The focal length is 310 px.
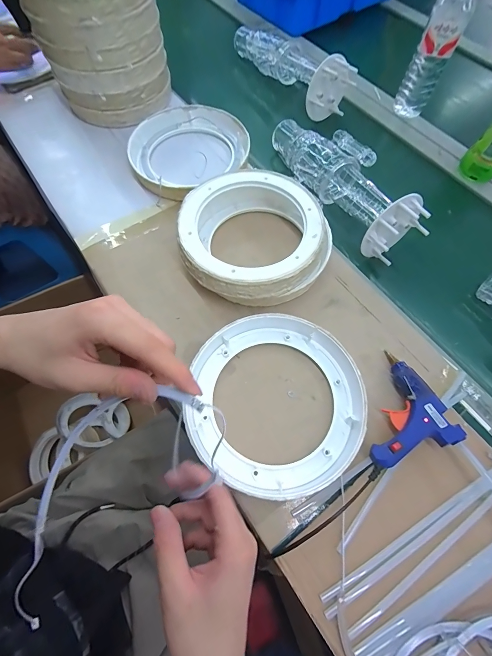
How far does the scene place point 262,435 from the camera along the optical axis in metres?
0.379

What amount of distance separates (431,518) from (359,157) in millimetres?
505

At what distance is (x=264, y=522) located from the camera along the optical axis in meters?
0.341

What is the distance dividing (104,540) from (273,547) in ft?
0.763

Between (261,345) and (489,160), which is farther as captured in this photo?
(489,160)

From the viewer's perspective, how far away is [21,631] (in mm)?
318

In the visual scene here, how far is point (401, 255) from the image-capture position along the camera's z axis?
525 millimetres

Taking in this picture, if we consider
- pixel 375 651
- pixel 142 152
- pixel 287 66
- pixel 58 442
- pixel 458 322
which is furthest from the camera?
pixel 58 442

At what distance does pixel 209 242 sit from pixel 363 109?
450 millimetres

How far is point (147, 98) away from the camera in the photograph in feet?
1.943

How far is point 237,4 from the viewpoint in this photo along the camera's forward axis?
86.3 cm

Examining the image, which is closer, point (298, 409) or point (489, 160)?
point (298, 409)

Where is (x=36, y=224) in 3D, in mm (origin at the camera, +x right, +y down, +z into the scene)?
(-627, -311, 920)

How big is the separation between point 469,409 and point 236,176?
0.462 metres

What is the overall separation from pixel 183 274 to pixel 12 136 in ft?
1.819

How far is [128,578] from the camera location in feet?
1.292

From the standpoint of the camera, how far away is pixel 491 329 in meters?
0.474

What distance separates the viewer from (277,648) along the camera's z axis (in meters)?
0.787

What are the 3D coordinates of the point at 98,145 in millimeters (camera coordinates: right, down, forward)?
(-288, -356, 599)

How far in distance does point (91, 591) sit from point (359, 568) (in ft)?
1.033

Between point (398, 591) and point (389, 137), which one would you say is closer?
point (398, 591)

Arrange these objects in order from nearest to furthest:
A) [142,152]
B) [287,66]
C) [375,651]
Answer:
[375,651] → [142,152] → [287,66]

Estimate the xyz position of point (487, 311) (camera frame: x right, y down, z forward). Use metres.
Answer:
(0.373, -0.025, 0.474)
